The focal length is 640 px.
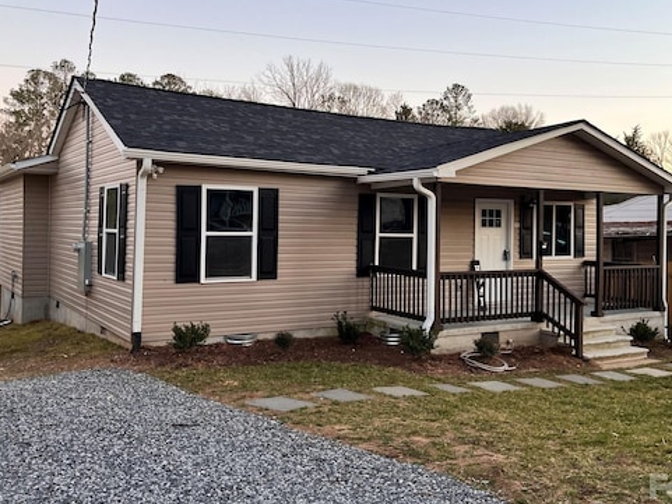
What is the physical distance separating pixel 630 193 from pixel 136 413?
9.26 m

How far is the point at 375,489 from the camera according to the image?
13.0 ft

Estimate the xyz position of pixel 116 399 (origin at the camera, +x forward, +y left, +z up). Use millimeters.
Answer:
(6424, 2155, -1450)

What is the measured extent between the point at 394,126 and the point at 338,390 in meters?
7.98

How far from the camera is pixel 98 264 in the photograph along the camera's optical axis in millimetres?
10462

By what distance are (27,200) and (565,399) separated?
11306mm

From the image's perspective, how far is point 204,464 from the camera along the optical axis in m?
4.40

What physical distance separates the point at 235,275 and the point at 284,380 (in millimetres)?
2337

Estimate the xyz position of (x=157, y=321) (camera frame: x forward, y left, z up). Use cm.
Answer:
(897, 247, -96)

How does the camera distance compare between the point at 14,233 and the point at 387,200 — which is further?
the point at 14,233

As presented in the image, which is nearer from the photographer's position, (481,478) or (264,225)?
(481,478)

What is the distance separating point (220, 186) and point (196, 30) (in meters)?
14.8

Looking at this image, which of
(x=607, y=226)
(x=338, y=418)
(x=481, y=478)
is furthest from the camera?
(x=607, y=226)

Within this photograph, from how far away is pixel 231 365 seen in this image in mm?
8434

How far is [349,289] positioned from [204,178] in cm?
303

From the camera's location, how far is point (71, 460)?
446 cm

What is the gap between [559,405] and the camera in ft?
22.5

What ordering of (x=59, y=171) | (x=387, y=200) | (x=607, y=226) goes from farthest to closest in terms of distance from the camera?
1. (x=607, y=226)
2. (x=59, y=171)
3. (x=387, y=200)

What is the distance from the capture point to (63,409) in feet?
19.7

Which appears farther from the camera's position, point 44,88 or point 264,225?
point 44,88

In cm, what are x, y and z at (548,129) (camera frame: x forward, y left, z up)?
(1000, -336, 194)

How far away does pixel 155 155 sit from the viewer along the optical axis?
332 inches

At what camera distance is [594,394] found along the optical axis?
7495 millimetres
